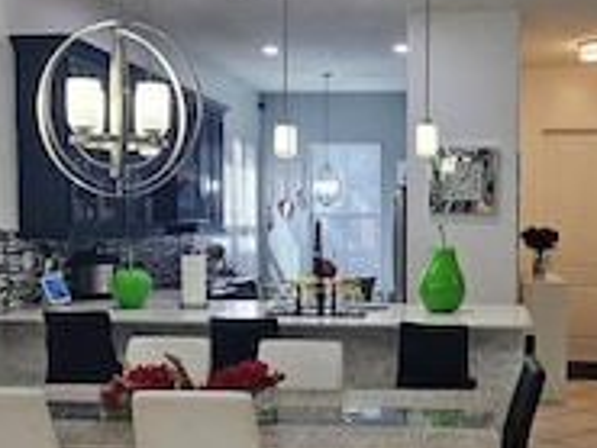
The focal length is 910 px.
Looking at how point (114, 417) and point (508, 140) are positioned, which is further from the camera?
point (508, 140)

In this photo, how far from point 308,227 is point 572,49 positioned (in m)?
4.23

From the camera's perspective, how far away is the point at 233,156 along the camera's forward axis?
369 inches

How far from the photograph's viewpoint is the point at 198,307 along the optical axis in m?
5.08

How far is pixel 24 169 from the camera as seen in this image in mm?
5214

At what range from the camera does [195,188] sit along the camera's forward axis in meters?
7.22

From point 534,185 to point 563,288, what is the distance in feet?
6.16

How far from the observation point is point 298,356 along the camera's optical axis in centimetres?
360

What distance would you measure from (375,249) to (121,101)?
778 centimetres

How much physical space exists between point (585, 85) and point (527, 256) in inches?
63.8

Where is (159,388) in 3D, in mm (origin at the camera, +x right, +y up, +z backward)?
(-406, -497, -2751)

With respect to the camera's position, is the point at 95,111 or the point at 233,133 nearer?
the point at 95,111

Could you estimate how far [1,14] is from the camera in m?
5.04

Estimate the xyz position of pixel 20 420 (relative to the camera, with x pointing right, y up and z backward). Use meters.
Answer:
(-0.75, -0.54, -2.53)

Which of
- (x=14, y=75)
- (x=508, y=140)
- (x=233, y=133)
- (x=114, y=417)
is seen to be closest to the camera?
(x=114, y=417)

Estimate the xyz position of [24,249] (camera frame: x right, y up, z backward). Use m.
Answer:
(-1.53, -0.16, -5.32)

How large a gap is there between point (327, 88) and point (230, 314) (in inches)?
232

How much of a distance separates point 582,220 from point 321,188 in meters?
2.38

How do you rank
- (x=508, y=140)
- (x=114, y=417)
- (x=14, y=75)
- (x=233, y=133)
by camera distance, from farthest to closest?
(x=233, y=133) > (x=508, y=140) > (x=14, y=75) > (x=114, y=417)

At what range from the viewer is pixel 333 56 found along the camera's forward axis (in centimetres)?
826

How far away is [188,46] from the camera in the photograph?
25.8 ft

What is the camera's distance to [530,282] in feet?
21.5
